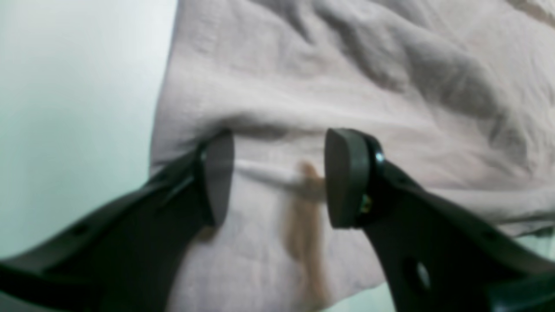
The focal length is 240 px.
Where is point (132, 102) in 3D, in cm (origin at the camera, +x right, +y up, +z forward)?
(-6.7, 2.5, 10.4)

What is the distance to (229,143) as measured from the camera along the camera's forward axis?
11.1 cm

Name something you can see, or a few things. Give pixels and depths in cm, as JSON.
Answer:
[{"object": "cloth", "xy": [346, 78], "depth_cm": 14.6}]

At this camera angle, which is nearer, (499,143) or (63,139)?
(63,139)

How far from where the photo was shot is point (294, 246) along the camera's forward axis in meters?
0.121

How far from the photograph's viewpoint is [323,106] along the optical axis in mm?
135

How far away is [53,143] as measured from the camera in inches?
3.65

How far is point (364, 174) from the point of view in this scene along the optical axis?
0.273 ft

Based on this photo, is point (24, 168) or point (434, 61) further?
point (434, 61)

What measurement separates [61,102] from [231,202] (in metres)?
0.081

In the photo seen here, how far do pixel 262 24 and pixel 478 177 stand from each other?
7.19 inches

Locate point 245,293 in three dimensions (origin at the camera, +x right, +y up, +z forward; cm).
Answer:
(-1.7, -6.4, 11.0)

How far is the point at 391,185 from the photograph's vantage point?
0.257 feet

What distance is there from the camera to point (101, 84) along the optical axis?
0.099 m

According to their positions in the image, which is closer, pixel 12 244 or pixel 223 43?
pixel 12 244

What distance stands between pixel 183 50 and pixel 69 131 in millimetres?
61

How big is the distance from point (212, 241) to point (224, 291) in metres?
0.025

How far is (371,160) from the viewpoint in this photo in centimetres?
8.5
